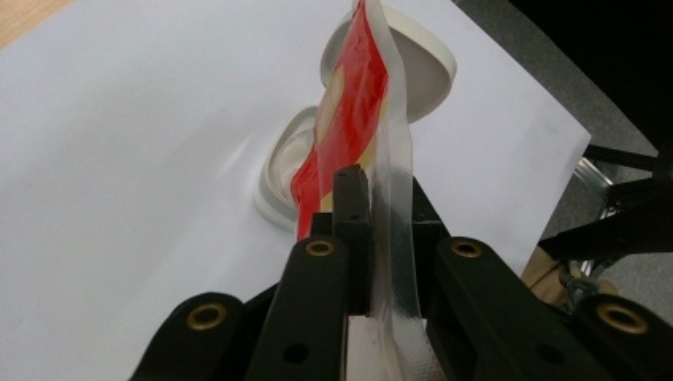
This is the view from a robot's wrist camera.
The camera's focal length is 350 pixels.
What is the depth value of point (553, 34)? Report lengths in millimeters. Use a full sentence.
Point (553, 34) appears at a camera distance of 1119 mm.

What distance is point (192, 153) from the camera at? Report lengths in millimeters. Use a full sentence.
From the lens, point (192, 153) is about 303 mm away.

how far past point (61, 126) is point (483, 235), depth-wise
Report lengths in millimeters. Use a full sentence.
Taking point (61, 126) as the reference, point (483, 235) is farther away by 96 mm.

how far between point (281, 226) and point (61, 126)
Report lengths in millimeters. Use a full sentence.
Measured point to point, point (281, 226) and point (61, 126) are 197 mm apart.

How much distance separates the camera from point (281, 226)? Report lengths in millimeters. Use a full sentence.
The distance between the lens and point (281, 226) is 313 mm.

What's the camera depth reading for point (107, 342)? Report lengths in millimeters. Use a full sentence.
The z-distance from the camera to point (107, 342) is 260 mm.

